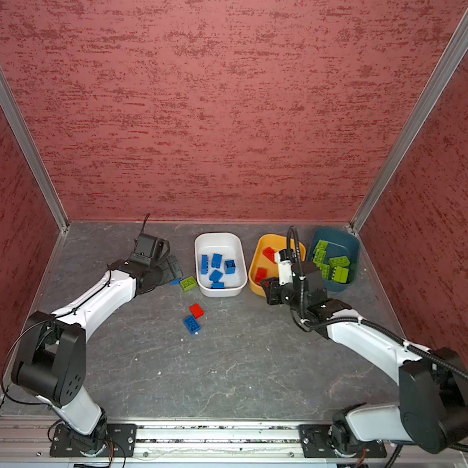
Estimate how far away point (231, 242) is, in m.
1.123
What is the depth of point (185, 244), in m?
1.177
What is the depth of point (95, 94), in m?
0.876
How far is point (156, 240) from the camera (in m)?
0.730
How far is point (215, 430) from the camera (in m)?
0.786
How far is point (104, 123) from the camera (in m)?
0.947
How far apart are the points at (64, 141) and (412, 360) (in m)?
1.062
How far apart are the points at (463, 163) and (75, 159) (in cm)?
112.9
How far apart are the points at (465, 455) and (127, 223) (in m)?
1.215
